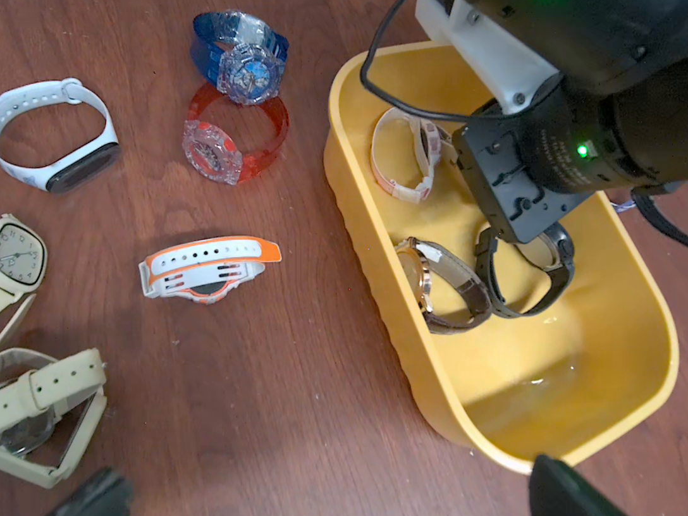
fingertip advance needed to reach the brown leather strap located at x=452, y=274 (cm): 18.0
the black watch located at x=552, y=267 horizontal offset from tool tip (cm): right 15.0
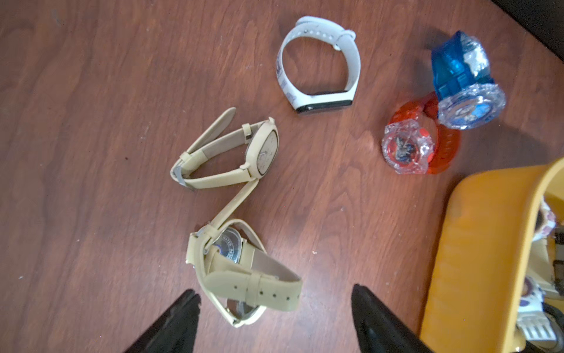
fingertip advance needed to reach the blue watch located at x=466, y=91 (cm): 8.9
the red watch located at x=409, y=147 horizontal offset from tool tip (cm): right 10.0
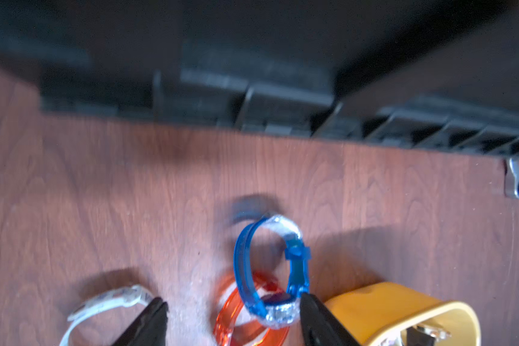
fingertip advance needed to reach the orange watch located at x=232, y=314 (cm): 3.9
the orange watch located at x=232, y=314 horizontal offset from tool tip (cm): left 0.4
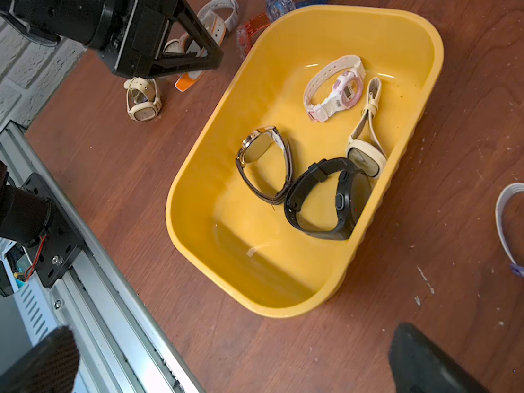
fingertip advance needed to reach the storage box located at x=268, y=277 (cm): 14.5
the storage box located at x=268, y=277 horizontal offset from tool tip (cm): right 2.5
